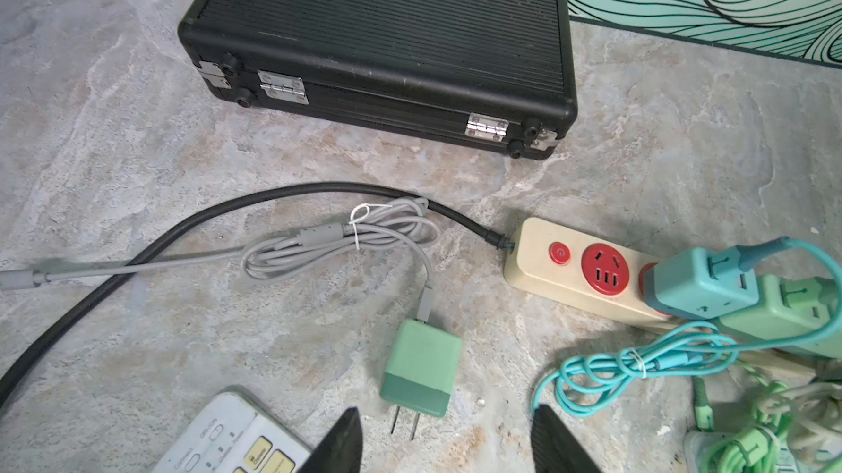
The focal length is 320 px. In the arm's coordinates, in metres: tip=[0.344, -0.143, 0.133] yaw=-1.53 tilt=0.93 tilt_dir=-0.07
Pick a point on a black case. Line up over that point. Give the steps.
Black case: pixel (388, 34)
Spot straight below the gripper: (423, 408)
Offset right in the image ≈ -0.037 m
Offset up in the image ≈ 0.247 m
Image right, in the arm's axes = (cos(yaw), sin(yaw)) = (cos(-1.53), sin(-1.53)) = (0.041, -0.999)
Image up, in the arm's axes = (-sin(yaw), cos(yaw)) = (0.999, 0.041)
Move = offset right * image right + offset up * image up = -0.037 * (0.041, -0.999) + 0.247 * (0.999, 0.041) = (0.245, 0.047) m
New position = tip + move = (0.344, -0.143) + (0.245, 0.047) = (0.589, -0.096) m
Distance to move = sqrt(0.245^2 + 0.047^2) = 0.249 m
Lined up already (within 0.02 m)? 0.249 >= 0.02, so no
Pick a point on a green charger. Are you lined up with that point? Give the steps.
Green charger: pixel (422, 372)
Spot straight below the gripper: (423, 408)
Offset right in the image ≈ -0.001 m
Offset up in the image ≈ 0.018 m
Image right, in the arm's axes = (cos(yaw), sin(yaw)) = (cos(-1.53), sin(-1.53)) = (0.041, -0.999)
Image up, in the arm's axes = (-sin(yaw), cos(yaw)) = (0.999, 0.041)
Move = offset right * image right + offset up * image up = -0.001 * (0.041, -0.999) + 0.018 * (0.999, 0.041) = (0.018, 0.002) m
New position = tip + move = (0.344, -0.143) + (0.018, 0.002) = (0.362, -0.141) m
Distance to move = sqrt(0.018^2 + 0.002^2) = 0.018 m
Lined up (within 0.02 m)? 0.018 < 0.02, so yes
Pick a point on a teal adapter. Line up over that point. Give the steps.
Teal adapter: pixel (697, 284)
Spot straight below the gripper: (423, 408)
Offset right in the image ≈ 0.158 m
Offset up in the image ≈ 0.061 m
Image right, in the arm's axes = (cos(yaw), sin(yaw)) = (cos(-1.53), sin(-1.53)) = (0.041, -0.999)
Image up, in the arm's axes = (-sin(yaw), cos(yaw)) = (0.999, 0.041)
Move = offset right * image right + offset up * image up = 0.158 * (0.041, -0.999) + 0.061 * (0.999, 0.041) = (0.067, -0.155) m
New position = tip + move = (0.344, -0.143) + (0.067, -0.155) = (0.411, -0.298) m
Distance to move = sqrt(0.067^2 + (-0.155)^2) = 0.169 m
Lined up already (within 0.02 m)? 0.169 >= 0.02, so no
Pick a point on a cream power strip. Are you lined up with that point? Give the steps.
Cream power strip: pixel (535, 265)
Spot straight below the gripper: (423, 408)
Offset right in the image ≈ 0.079 m
Offset up in the image ≈ 0.085 m
Image right, in the arm's axes = (cos(yaw), sin(yaw)) = (cos(-1.53), sin(-1.53)) = (0.041, -0.999)
Image up, in the arm's axes = (-sin(yaw), cos(yaw)) = (0.999, 0.041)
Move = offset right * image right + offset up * image up = 0.079 * (0.041, -0.999) + 0.085 * (0.999, 0.041) = (0.088, -0.075) m
New position = tip + move = (0.344, -0.143) + (0.088, -0.075) = (0.432, -0.218) m
Distance to move = sqrt(0.088^2 + (-0.075)^2) = 0.116 m
Lined up (within 0.02 m)? 0.116 >= 0.02, so no
